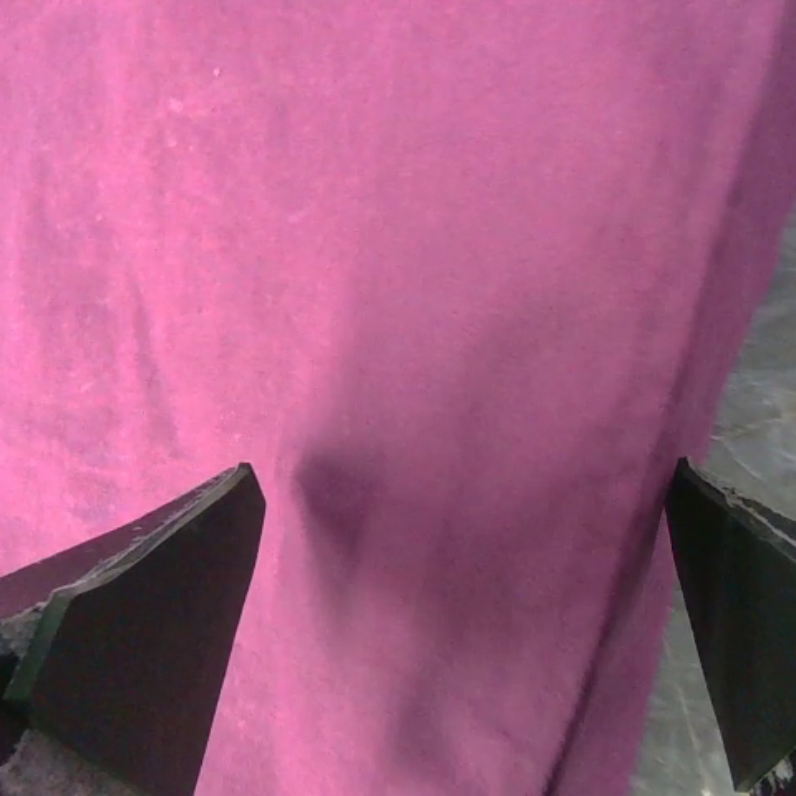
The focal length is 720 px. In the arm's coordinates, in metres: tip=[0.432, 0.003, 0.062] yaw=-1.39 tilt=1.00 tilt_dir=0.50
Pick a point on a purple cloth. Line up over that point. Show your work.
Purple cloth: at (347, 241)
Spot straight below the gripper: (489, 476)
Offset right in the image: about -0.035 m
Offset up in the image: about 0.056 m
Image right, in the arm's axes = (cos(yaw), sin(yaw)) = (cos(-1.39), sin(-1.39)) = (0.180, -0.984)
Image up, in the arm's axes = (-sin(yaw), cos(yaw)) = (0.984, 0.180)
Move = offset right * image right + offset up * image up = -0.035 * (0.180, -0.984) + 0.056 * (0.984, 0.180) = (0.049, 0.045) m
New position = tip + move = (0.432, 0.003) + (0.049, 0.045) = (0.481, 0.048) m
Length of the move = sqrt(0.049^2 + 0.045^2) = 0.067 m
Lined up before the move (within 0.02 m)? 0.067 >= 0.02, so no
